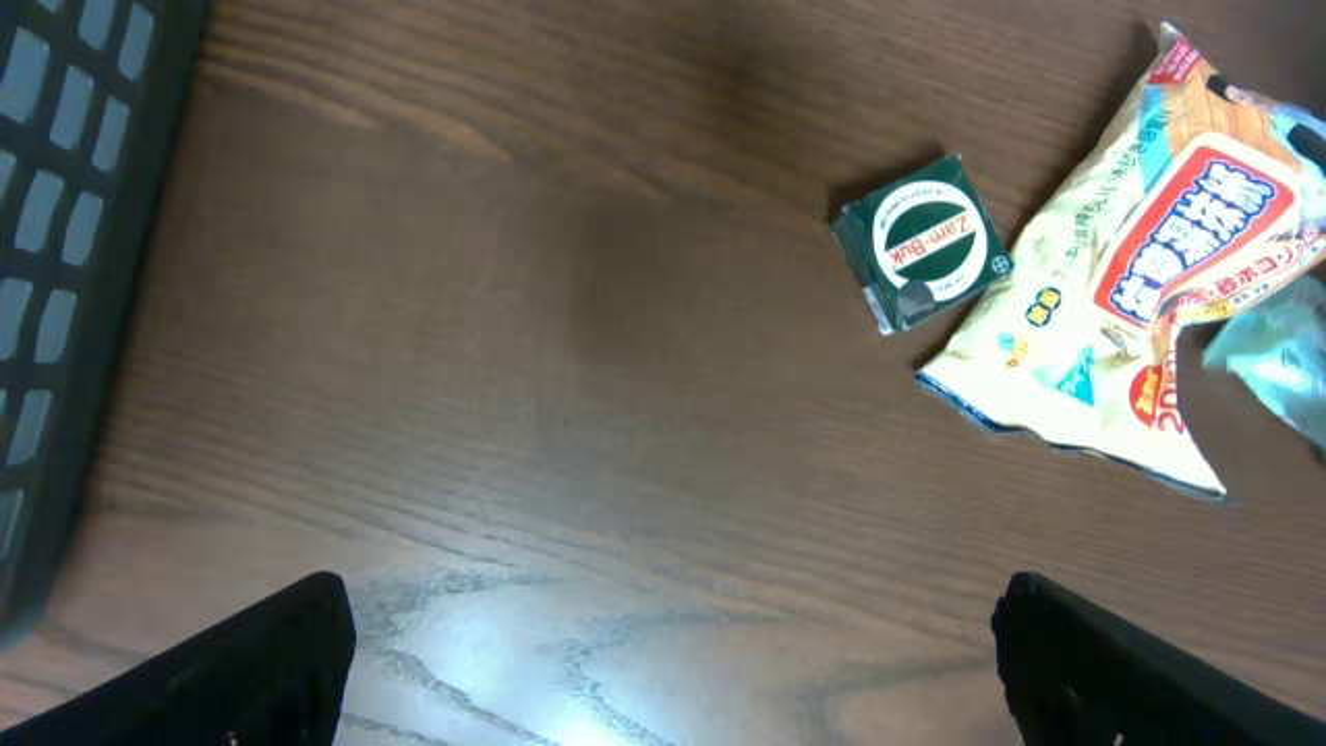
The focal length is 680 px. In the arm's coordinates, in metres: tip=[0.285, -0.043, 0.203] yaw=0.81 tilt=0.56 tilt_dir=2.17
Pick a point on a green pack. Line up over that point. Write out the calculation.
Green pack: pixel (914, 231)
Where the gripper would land: (603, 491)
Offset right in the image: about 0.137 m
Offset up in the image: about 0.118 m
Image right, in the arm's axes = (cos(yaw), sin(yaw)) = (cos(0.81), sin(0.81)) = (0.689, 0.724)
Image up, in the arm's axes = (-sin(yaw), cos(yaw)) = (-0.724, 0.689)
Move = offset right * image right + offset up * image up = 0.137 * (0.689, 0.724) + 0.118 * (-0.724, 0.689) = (0.009, 0.180) m
Goal = tip + move = (0.285, -0.043) + (0.009, 0.180) = (0.294, 0.137) m
Distance to move = sqrt(0.009^2 + 0.180^2) = 0.180 m
Lined up already (within 0.02 m)? 0.180 >= 0.02, so no
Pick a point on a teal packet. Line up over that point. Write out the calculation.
Teal packet: pixel (1269, 349)
Where the gripper would land: (603, 491)
Offset right in the image: about 0.336 m
Offset up in the image: about 0.071 m
Image right, in the arm's axes = (cos(yaw), sin(yaw)) = (cos(0.81), sin(0.81)) = (0.689, 0.724)
Image up, in the arm's axes = (-sin(yaw), cos(yaw)) = (-0.724, 0.689)
Move = offset right * image right + offset up * image up = 0.336 * (0.689, 0.724) + 0.071 * (-0.724, 0.689) = (0.180, 0.292) m
Goal = tip + move = (0.285, -0.043) + (0.180, 0.292) = (0.465, 0.249) m
Distance to move = sqrt(0.180^2 + 0.292^2) = 0.343 m
Lined up already (within 0.02 m)? 0.343 >= 0.02, so no
